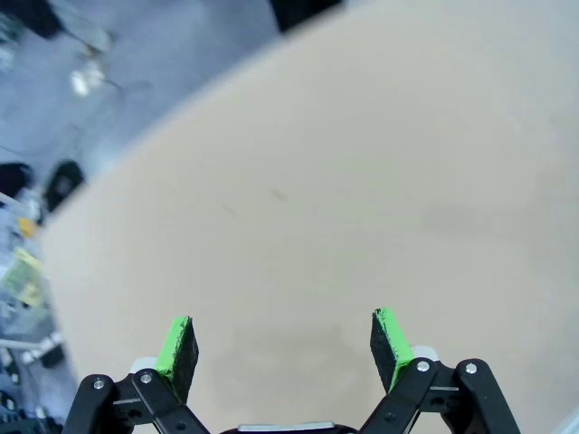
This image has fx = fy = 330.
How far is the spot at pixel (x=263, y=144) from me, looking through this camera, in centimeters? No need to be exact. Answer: 37
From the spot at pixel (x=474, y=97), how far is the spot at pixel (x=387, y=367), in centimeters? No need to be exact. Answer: 35
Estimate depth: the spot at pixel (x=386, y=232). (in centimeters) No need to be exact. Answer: 32
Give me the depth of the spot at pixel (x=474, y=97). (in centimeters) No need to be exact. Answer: 33
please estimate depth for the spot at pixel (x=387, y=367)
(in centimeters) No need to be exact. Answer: 11
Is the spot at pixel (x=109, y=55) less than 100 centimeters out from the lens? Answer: No.
